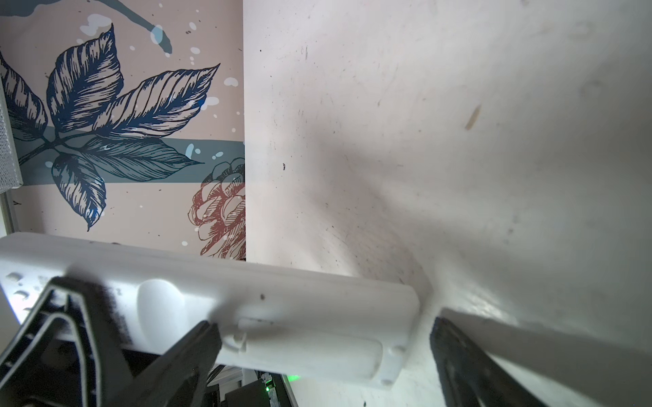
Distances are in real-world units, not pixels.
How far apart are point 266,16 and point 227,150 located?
0.282 meters

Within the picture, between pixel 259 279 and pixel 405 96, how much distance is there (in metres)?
0.100

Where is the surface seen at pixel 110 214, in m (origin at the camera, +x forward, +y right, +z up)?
(0.433, -0.407, -0.025)

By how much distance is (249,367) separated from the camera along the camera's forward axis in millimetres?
103

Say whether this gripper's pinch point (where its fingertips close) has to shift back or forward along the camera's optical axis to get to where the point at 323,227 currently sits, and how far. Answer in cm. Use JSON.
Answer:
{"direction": "forward", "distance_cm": 8.9}

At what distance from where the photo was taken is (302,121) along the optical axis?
208 mm

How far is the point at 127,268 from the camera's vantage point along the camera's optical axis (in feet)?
0.306

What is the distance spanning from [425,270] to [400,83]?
8.2cm

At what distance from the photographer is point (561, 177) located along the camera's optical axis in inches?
2.45

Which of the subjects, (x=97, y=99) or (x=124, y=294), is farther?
(x=97, y=99)

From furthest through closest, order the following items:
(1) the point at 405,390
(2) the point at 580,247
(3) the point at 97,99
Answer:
(3) the point at 97,99 → (1) the point at 405,390 → (2) the point at 580,247

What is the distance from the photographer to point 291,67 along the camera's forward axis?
223 mm

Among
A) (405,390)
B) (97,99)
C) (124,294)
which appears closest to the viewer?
(124,294)

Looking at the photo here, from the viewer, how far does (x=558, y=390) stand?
65 millimetres

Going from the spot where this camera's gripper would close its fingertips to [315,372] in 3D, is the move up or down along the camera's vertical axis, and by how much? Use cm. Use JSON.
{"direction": "down", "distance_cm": 1.9}

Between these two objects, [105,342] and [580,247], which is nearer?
[580,247]

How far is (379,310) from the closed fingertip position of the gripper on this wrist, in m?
0.025

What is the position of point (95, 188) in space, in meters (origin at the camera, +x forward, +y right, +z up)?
(0.415, -0.417, 0.020)

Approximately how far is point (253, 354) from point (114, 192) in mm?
498

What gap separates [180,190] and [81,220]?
0.163m

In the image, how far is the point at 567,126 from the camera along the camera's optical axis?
0.061m

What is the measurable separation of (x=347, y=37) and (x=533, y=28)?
4.04 inches

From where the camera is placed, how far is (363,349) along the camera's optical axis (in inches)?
3.66

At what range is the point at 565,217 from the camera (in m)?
0.062

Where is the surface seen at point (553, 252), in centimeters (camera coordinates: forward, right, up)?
(6.5, 6.5, -1.4)

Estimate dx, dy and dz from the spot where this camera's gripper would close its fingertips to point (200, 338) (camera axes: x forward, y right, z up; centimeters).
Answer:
(-1.2, -4.4, 0.4)

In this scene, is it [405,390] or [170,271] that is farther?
[405,390]
